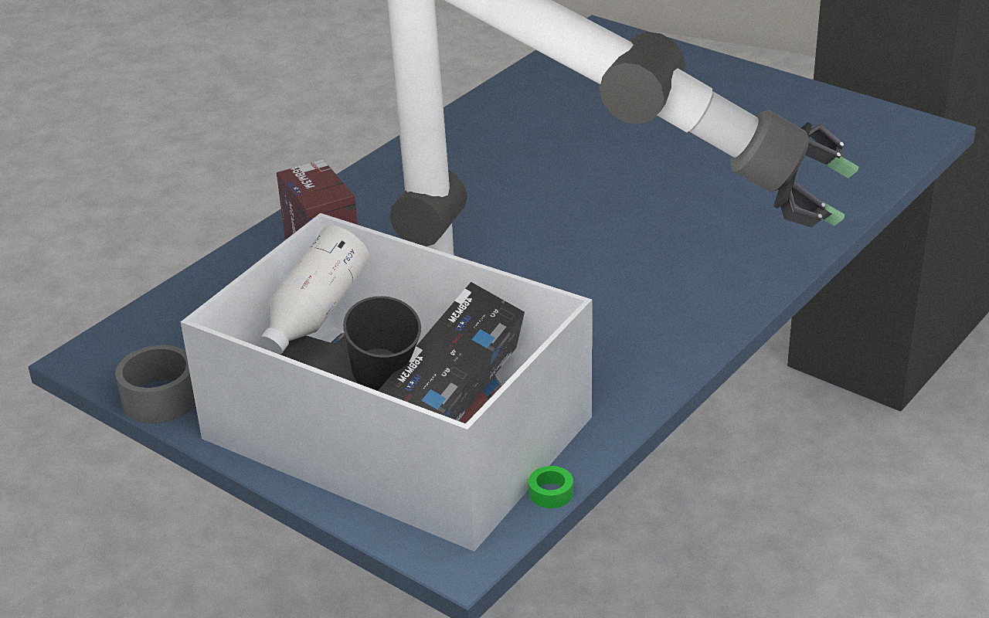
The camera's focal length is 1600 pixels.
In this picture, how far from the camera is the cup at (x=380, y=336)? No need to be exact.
Its depth is about 1.8 m.
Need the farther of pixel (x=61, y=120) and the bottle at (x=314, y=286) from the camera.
It would be pixel (x=61, y=120).
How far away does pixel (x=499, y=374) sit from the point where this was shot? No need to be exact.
1.9 m.
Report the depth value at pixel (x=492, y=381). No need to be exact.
Maybe 1.9 m.
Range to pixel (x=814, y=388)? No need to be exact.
Approximately 3.2 m.
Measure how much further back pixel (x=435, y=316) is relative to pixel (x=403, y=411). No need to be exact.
By about 0.3 m.
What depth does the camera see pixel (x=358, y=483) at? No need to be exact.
1.8 m or so.
